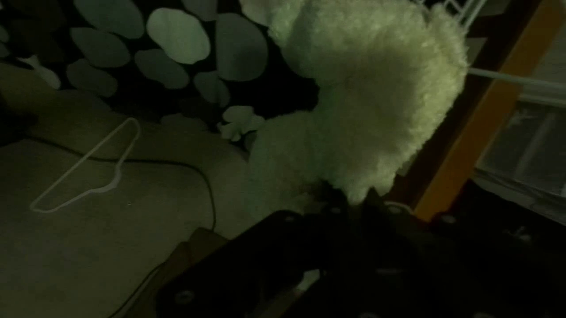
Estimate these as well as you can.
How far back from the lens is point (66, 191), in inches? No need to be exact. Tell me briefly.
The distance from the camera to point (66, 191) is 42 in.
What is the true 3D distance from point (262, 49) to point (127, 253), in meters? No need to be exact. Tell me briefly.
Measured in 3D, the distance from point (262, 49) to point (127, 253) is 1.09 m.
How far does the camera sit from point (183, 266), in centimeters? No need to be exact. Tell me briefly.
The camera sees point (183, 266) at a depth of 116 cm.
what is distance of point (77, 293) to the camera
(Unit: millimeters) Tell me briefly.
Point (77, 293) has a depth from the camera of 1200 mm.
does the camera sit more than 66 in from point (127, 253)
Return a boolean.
false
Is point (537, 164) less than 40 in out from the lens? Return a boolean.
false
